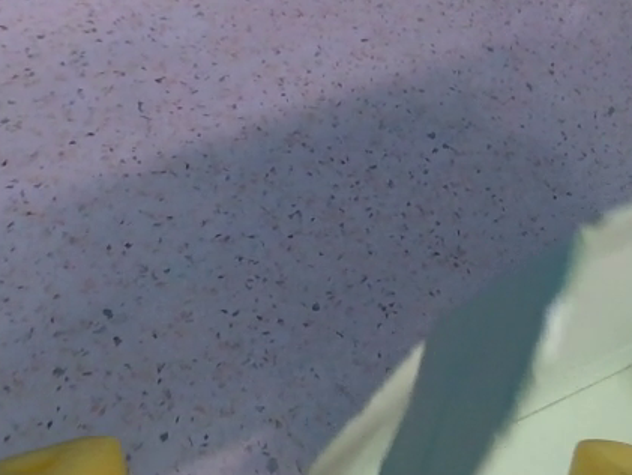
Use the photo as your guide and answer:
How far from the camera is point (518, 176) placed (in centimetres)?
28.3

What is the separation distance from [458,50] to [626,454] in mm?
280

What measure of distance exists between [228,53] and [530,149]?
0.525 ft

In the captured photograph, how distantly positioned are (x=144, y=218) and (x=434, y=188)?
13.0 centimetres

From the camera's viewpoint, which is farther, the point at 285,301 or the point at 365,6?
the point at 365,6

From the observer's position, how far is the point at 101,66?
28.4 centimetres

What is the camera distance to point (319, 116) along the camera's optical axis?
0.286 m

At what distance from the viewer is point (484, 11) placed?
0.342 meters

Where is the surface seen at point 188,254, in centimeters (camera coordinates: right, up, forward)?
(-5.2, -0.7, 24.0)

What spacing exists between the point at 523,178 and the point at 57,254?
0.212m

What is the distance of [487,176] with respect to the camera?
280 mm

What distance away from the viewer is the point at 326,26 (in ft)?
1.045

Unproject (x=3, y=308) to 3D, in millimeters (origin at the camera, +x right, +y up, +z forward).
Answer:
(-116, -27, 220)

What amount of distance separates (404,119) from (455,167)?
3.6 centimetres

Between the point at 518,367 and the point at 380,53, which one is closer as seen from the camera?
the point at 518,367

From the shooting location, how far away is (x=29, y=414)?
0.202 metres

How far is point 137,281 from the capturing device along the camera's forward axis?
232 millimetres

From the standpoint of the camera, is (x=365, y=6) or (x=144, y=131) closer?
(x=144, y=131)

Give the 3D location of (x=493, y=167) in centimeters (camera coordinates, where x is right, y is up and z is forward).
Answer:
(8.7, 3.4, 28.4)

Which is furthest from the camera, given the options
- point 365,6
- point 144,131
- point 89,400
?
point 365,6

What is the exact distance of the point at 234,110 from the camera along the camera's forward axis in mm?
281

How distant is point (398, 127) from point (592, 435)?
162 mm

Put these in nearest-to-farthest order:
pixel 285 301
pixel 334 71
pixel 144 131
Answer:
pixel 285 301 → pixel 144 131 → pixel 334 71
